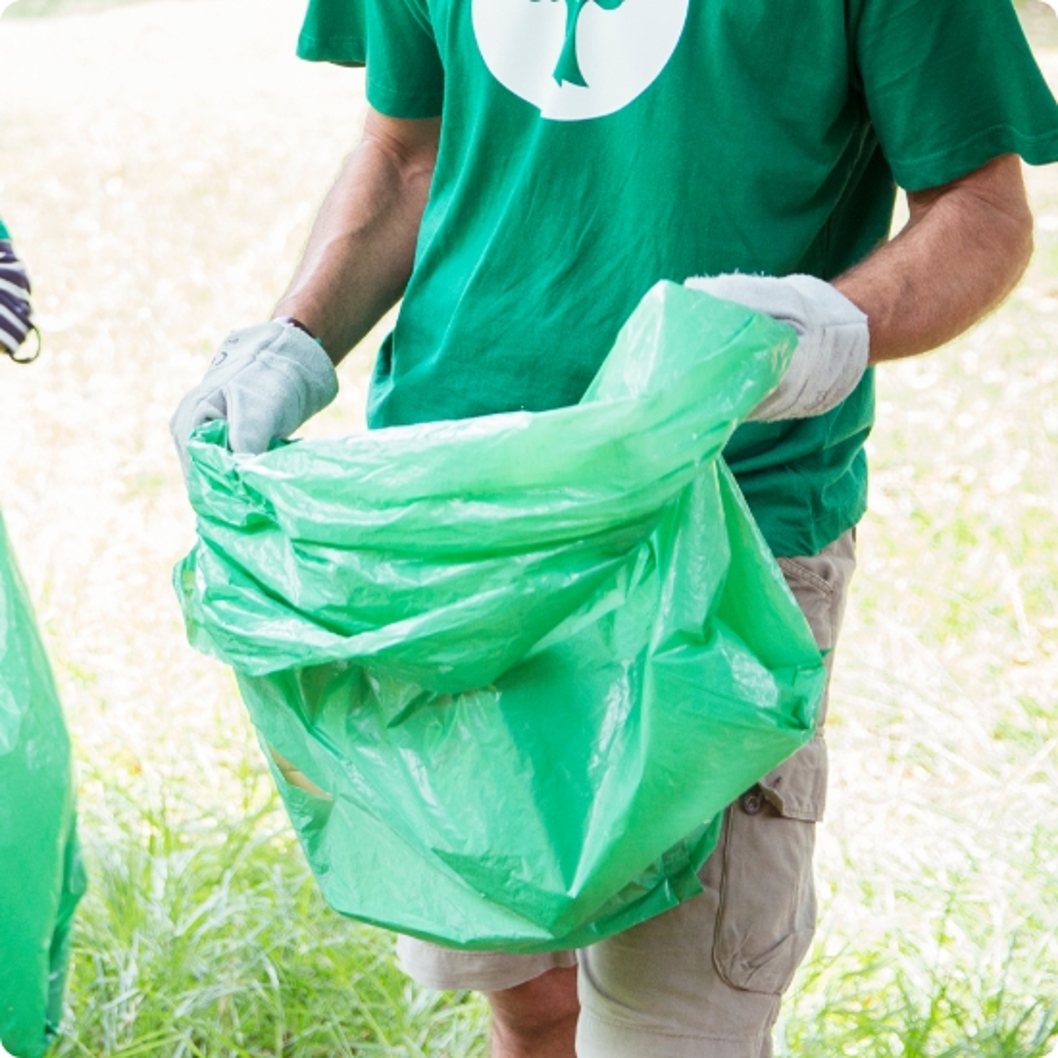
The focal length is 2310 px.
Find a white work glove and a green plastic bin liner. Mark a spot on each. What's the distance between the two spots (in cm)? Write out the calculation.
White work glove: pixel (816, 347), depth ≈ 187.1 cm
Green plastic bin liner: pixel (516, 641), depth ≈ 189.7 cm
Difference in the image plane ≈ 34.2 cm
Depth difference = 189.7 - 187.1 = 2.6 cm
Distance = √(difference in the image plane² + depth difference²) = √(34.2² + 2.6²) = 34.3 cm
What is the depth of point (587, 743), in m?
1.911
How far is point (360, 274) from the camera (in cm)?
240.1
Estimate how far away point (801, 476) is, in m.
2.119
